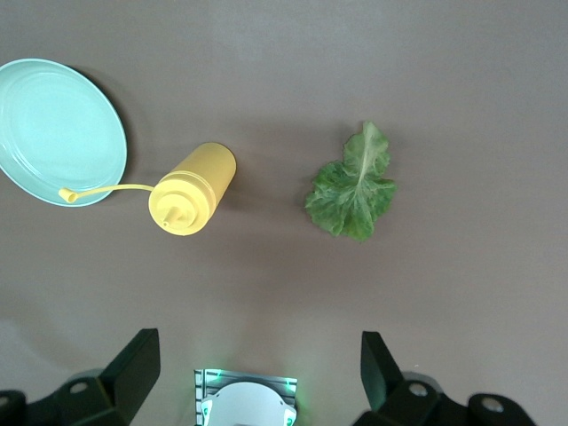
1. What side-to-side motion aligns the claw with the lettuce seen at (351, 190), in m? Answer in a sentence.
For the fingers to line up with the lettuce seen at (351, 190), the hand should shift 0.105 metres to the right.
2. What's the along-axis gap between the gripper tips and the lettuce seen at (351, 190), in m? Answer in a sentence.
The remaining forward travel before the fingers are even with the lettuce seen at (351, 190) is 0.321 metres.
3. Determine the vertical component, in the gripper camera image, of the lettuce seen at (351, 190)'s offset from the gripper's pointing line. Give it in m. Answer in a sentence.
To line the gripper up with the lettuce seen at (351, 190) in its own frame, it must move 0.057 metres up.
